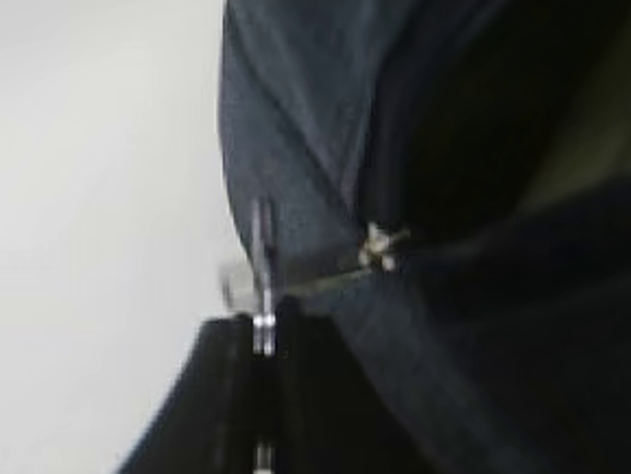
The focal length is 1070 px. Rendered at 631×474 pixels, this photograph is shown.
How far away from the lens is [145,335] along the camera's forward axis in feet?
0.802

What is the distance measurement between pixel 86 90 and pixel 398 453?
0.658 feet

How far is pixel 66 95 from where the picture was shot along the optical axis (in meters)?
0.271

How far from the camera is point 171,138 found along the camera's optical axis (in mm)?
265

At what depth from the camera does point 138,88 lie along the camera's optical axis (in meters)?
0.271

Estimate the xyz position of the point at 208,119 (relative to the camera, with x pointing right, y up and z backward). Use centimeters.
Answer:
(-2.7, 3.0, -26.8)

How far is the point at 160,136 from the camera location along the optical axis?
265 millimetres

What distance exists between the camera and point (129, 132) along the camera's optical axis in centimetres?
26.6

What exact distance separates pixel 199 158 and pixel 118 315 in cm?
4.4

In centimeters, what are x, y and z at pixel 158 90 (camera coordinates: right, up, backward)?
(-4.0, 3.7, -27.1)

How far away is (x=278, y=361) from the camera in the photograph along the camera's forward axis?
10.5 cm

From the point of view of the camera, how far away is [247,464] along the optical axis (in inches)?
3.61

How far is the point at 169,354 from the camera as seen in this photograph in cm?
24.2

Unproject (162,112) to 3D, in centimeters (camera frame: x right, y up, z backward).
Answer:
(-3.9, 3.2, -26.8)
